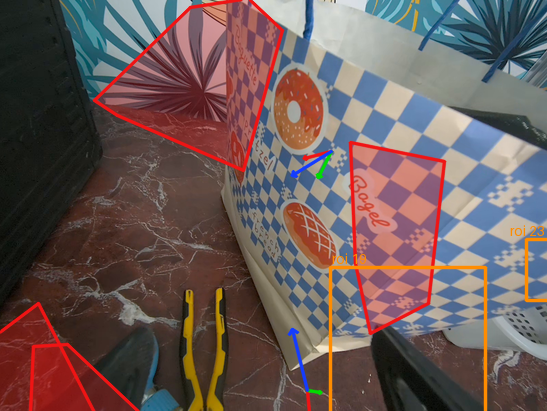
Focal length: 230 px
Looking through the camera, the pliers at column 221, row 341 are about twenty-five centimetres away.
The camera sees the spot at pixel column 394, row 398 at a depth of eight centimetres.
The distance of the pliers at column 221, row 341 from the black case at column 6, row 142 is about twenty-eight centimetres.
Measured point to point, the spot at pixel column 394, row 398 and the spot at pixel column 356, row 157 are nine centimetres apart.
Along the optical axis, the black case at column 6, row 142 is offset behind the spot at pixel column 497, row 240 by ten centimetres.
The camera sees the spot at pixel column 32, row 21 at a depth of twenty-two centimetres.
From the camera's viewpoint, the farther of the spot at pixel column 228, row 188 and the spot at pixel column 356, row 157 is the spot at pixel column 228, row 188.
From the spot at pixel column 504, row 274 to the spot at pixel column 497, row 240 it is three centimetres.
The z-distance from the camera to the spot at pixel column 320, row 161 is thirteen centimetres.
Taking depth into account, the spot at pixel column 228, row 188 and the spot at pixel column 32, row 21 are twenty-six centimetres apart.
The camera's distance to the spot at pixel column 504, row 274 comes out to eleven centimetres.
